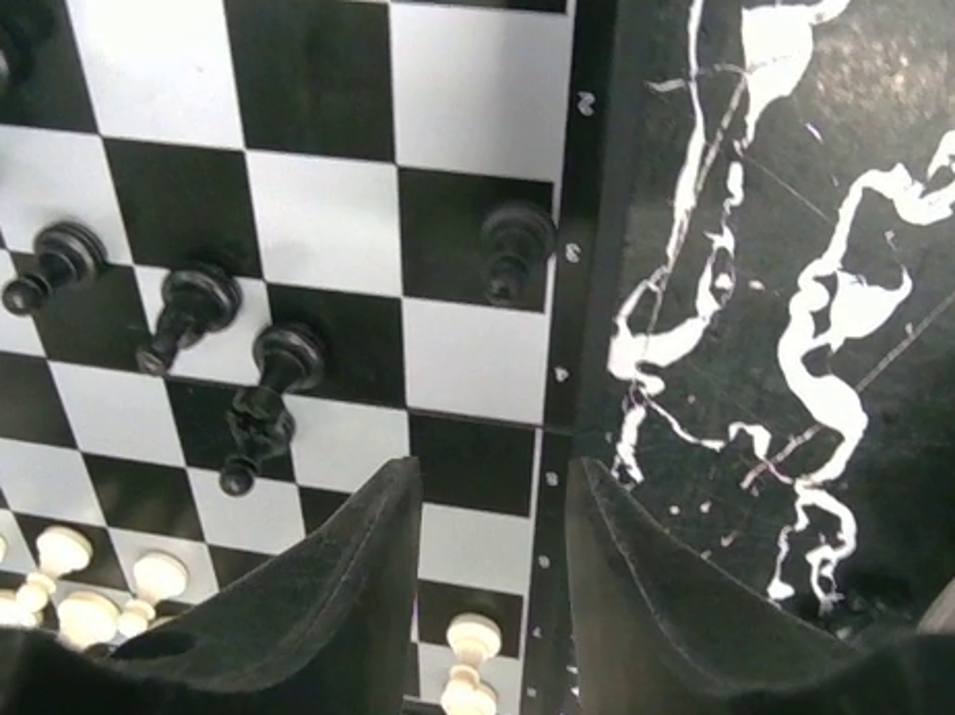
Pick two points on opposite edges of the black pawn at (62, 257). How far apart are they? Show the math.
Real span ≈ 2.3 cm
Edge pixels: (3, 289), (98, 239)
Apparent span = √((98 - 3)² + (289 - 239)²) = 107 px
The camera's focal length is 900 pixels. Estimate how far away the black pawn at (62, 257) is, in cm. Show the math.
Depth = focal length × real span / apparent span = 900 × 2.3 / 107 = 19.3 cm
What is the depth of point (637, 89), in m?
0.162
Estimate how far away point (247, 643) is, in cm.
7.3
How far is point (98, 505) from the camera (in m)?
0.261
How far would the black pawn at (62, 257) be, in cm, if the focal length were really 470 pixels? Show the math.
Depth = focal length × real span / apparent span = 470 × 2.3 / 107 = 10.1 cm
